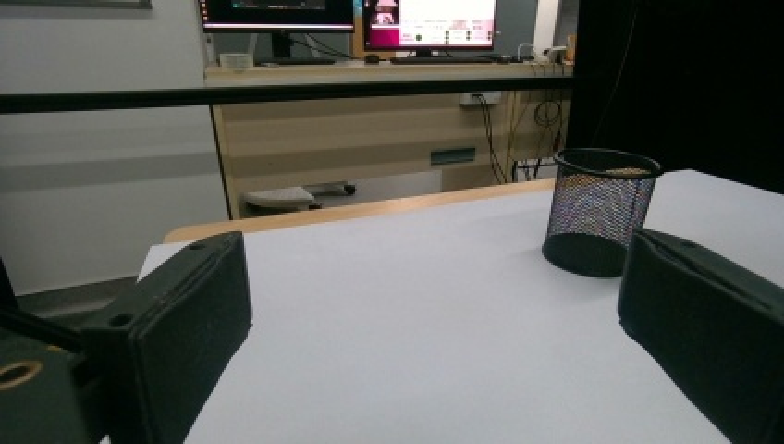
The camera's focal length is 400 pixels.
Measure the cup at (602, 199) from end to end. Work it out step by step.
Physical span ~ 12.6 cm
Edge pixels: (592, 277), (610, 150)
Span in pixels = sqrt((610 - 592)**2 + (277 - 150)**2) = 128 px
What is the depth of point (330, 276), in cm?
36.4
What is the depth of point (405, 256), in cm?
39.9
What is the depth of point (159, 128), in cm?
126.1
